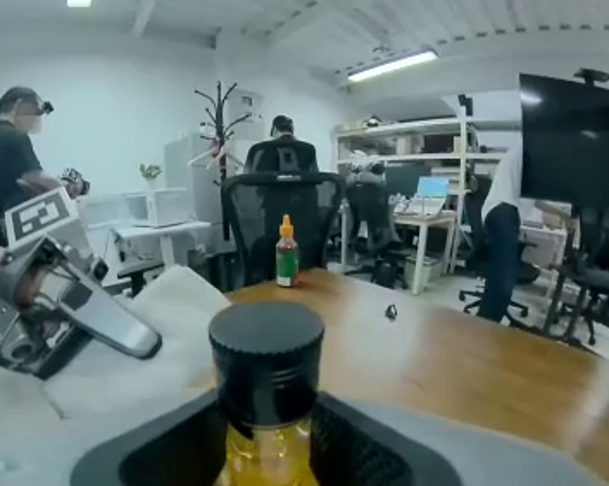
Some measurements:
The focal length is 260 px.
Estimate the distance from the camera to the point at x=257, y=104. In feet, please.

Around 9.9 feet.

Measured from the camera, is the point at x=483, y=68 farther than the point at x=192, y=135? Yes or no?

Yes.

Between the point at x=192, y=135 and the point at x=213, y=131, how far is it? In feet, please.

Around 1.2 feet.

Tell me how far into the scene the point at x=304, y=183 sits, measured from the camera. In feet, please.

Around 3.4 feet.

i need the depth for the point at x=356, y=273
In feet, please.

Around 10.1 feet.

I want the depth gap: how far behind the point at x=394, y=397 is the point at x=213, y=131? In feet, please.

Around 6.7 feet.

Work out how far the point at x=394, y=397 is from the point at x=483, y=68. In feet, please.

Around 14.8 feet.

